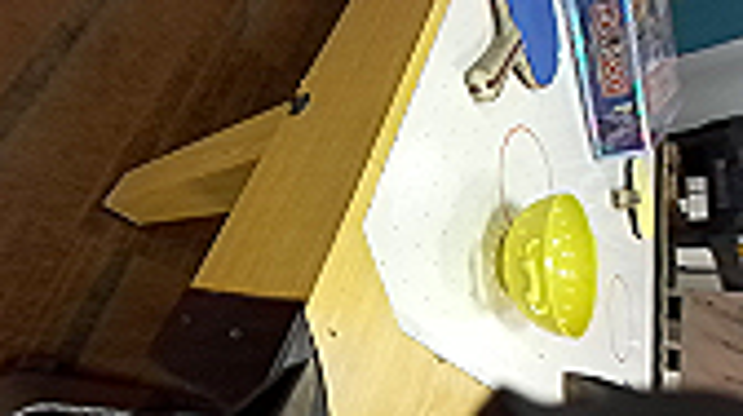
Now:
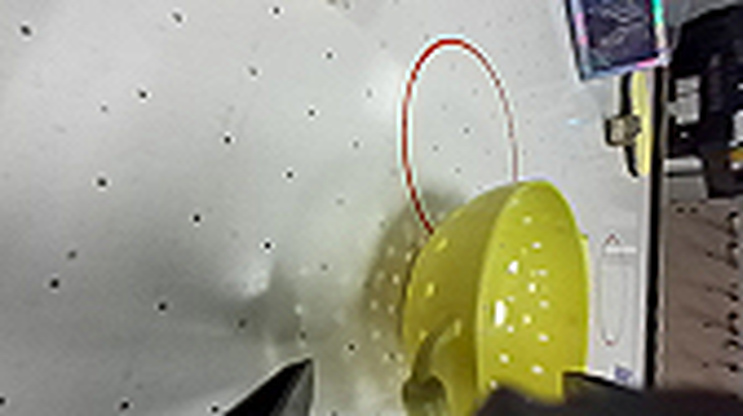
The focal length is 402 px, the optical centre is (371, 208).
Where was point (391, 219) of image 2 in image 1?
[494, 210]
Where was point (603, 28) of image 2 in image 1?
[608, 127]
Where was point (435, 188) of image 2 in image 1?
[513, 202]
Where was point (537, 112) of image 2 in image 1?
[565, 175]
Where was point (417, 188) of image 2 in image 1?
[506, 199]
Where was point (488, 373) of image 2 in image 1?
[539, 307]
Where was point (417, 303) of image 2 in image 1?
[515, 239]
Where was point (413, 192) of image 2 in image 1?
[504, 200]
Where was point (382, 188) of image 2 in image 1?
[491, 194]
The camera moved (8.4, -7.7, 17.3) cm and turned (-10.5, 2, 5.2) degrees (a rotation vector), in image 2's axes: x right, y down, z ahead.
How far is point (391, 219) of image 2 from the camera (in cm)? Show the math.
In image 1: (494, 210)
Lens distortion: small
Without the rotation = (494, 210) rotated by (10.5, -2, -5.2) degrees = (477, 125)
Disparity in y = 125 - 219 = -94 px
Pixels from centre = 125 - 208 = -83 px
Depth = (focal length * move down - pixels from centre * move ahead) / disparity = (402 * (-7.7) - (-83) * 17.3) / (-94) = (-3095.4 - (-1435.9)) / (-94) = -1659.5 / (-94) = 17.7 cm
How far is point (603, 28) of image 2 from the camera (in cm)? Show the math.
In image 1: (608, 127)
Lens distortion: small
Without the rotation = (608, 127) rotated by (10.5, -2, -5.2) degrees = (591, 27)
Disparity in x = 591 - 603 = -12 px
Pixels from centre = 591 - 371 = 220 px
Depth = (focal length * move right - pixels from centre * move ahead) / disparity = (402 * 8.4 - 220 * 17.3) / (-12) = (3376.8 - 3806) / (-12) = -429.2 / (-12) = 35.8 cm
